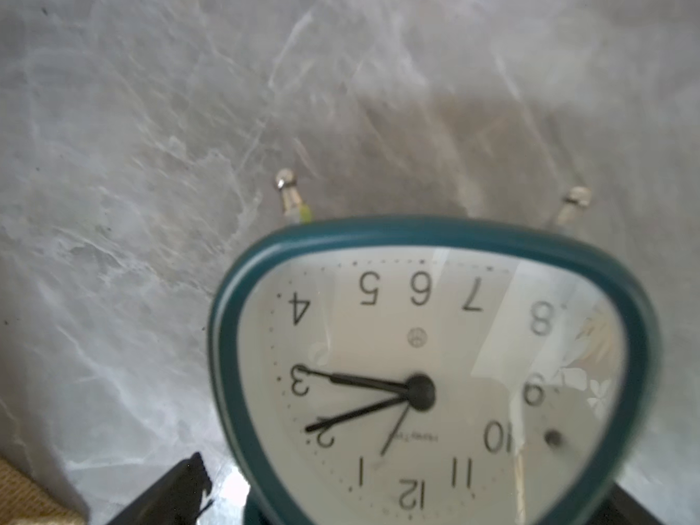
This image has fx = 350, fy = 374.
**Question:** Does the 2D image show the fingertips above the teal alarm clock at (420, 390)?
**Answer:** Nope.

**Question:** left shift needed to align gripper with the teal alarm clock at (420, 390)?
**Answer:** Nope.

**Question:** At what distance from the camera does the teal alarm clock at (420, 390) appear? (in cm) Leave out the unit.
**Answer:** 7.8

